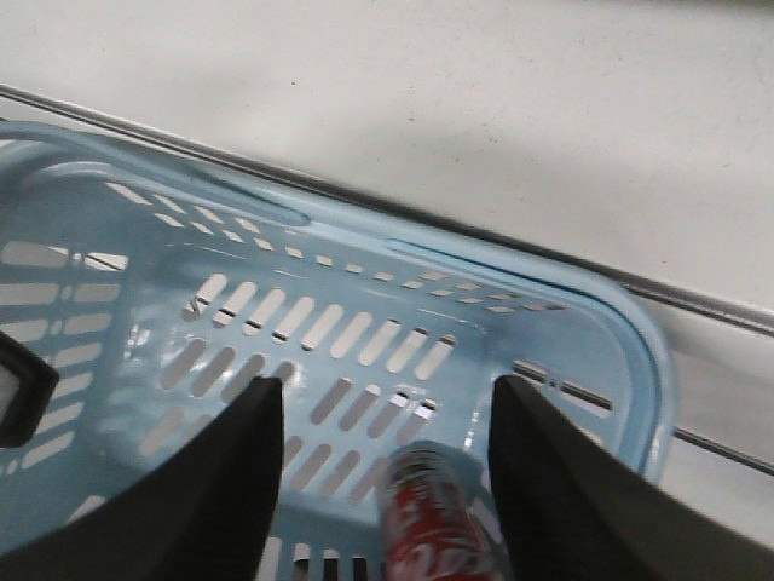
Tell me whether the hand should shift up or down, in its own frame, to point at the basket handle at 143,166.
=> In the tool frame, the vertical direction toward the basket handle at 143,166 is up.
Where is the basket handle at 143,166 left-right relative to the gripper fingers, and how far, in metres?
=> Just about 0.08 metres to the left.
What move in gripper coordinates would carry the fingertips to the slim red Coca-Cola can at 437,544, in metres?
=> Shift 0.03 metres to the right, 0.16 metres down and 0.13 metres forward.
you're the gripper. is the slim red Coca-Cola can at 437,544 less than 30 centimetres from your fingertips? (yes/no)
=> yes
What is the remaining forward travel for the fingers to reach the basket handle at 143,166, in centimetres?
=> About 10 centimetres along the axis.
